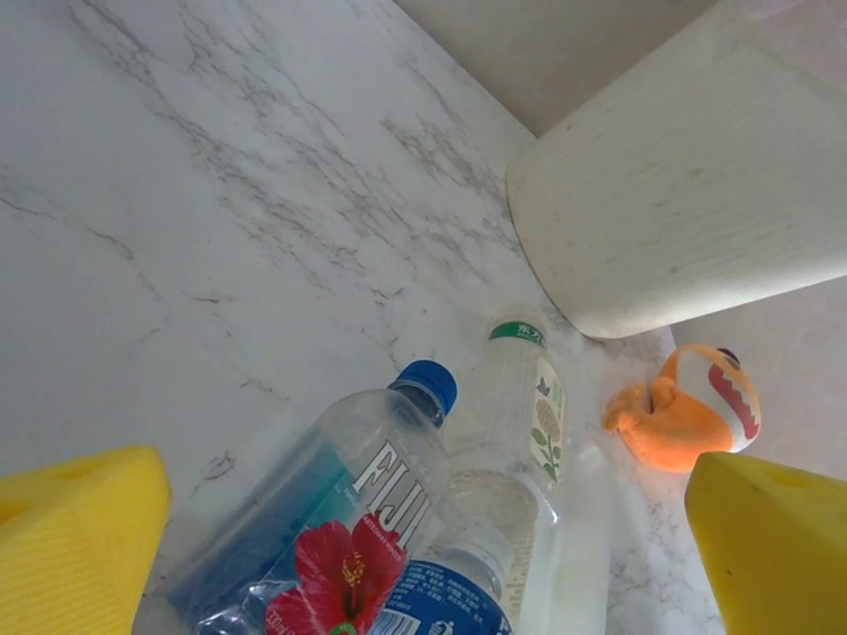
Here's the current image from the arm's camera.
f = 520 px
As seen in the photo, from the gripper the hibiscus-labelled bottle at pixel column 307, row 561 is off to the left.
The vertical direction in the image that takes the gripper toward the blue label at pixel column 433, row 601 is down.
